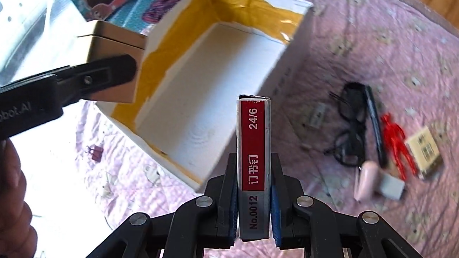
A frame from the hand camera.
Q: After turning this image a quarter turn clockwise, is the beige packet at <425, 152> above or below the small clip at <95, 152>?
A: below
Q: If someone looked at this image through the back of the sheet, on which side of the beige packet at <425, 152> would they see the small clip at <95, 152>, right or left?
A: right
